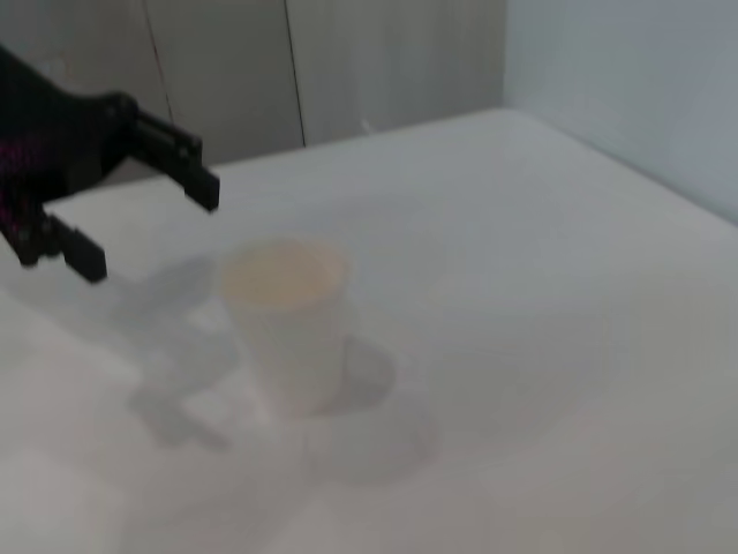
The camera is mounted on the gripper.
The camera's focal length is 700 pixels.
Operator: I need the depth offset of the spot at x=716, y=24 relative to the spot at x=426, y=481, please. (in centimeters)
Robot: approx. 17.0 cm
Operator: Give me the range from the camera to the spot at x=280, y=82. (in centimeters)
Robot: approx. 207.1 cm
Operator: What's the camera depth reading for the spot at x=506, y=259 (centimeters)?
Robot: approx. 54.0 cm
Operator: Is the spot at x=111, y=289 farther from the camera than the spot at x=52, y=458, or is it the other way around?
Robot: the spot at x=111, y=289
